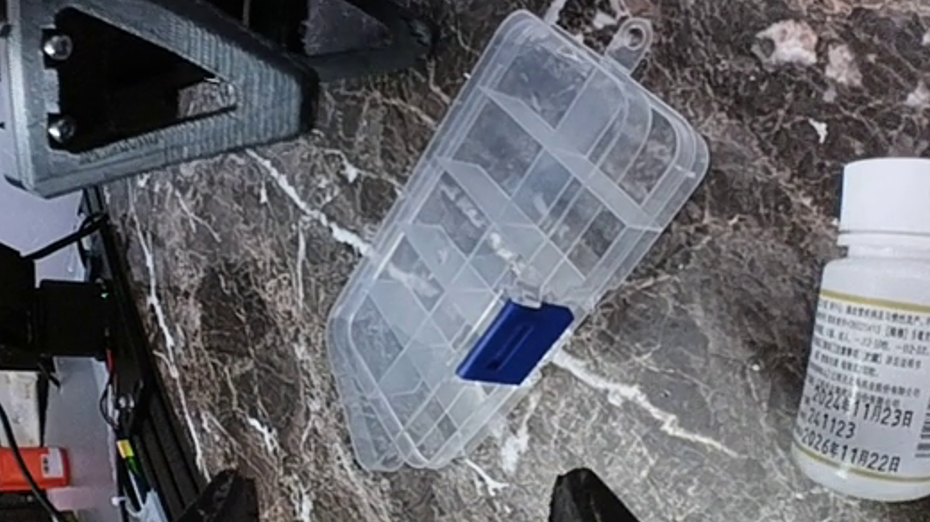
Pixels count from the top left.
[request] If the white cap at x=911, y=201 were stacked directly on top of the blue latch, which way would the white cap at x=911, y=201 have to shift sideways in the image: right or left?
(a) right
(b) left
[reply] (b) left
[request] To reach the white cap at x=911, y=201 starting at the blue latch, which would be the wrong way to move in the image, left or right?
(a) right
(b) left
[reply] (b) left
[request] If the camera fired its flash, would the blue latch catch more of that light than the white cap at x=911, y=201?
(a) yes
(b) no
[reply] (b) no
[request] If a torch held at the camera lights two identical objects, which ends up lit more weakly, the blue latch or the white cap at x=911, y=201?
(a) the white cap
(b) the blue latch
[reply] (b) the blue latch
